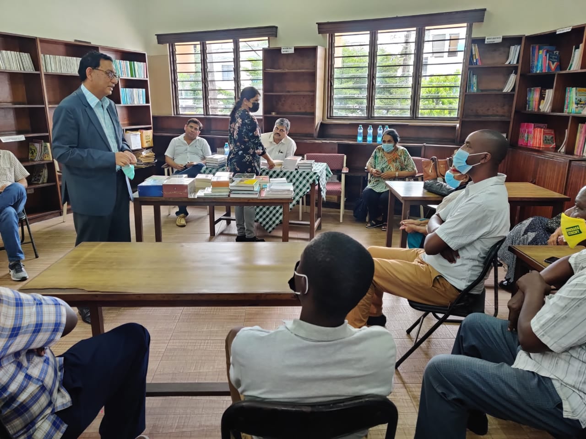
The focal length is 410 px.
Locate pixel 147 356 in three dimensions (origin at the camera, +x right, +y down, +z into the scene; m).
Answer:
(-0.54, 0.51, 1.54)

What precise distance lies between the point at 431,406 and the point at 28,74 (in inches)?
223

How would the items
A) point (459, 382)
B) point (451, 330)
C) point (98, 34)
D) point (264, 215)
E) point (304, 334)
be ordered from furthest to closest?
point (98, 34)
point (264, 215)
point (451, 330)
point (459, 382)
point (304, 334)

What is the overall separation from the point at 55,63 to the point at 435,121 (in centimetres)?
502

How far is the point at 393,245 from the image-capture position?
4250 millimetres

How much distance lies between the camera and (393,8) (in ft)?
18.1

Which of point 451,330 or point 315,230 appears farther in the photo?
point 315,230

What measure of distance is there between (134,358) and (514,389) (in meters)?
1.26

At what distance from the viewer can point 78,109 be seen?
2.44m

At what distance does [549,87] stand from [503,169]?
1075mm

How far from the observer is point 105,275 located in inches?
63.9

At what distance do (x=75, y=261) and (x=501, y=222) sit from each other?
75.5 inches

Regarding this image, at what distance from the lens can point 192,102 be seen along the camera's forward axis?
22.9ft

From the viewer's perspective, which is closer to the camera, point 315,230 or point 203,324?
point 203,324

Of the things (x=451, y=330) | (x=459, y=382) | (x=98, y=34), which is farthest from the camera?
(x=98, y=34)

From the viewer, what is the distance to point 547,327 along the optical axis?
1.19 m

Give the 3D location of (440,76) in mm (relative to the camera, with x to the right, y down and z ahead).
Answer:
(1992, -1936, 5555)

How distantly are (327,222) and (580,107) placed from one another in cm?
293

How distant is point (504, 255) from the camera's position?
3.20 metres

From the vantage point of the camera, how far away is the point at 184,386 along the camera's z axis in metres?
1.88

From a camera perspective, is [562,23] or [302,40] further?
[302,40]

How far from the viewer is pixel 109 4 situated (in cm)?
616

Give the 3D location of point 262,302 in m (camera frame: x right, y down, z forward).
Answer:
(-0.11, 0.30, 1.51)
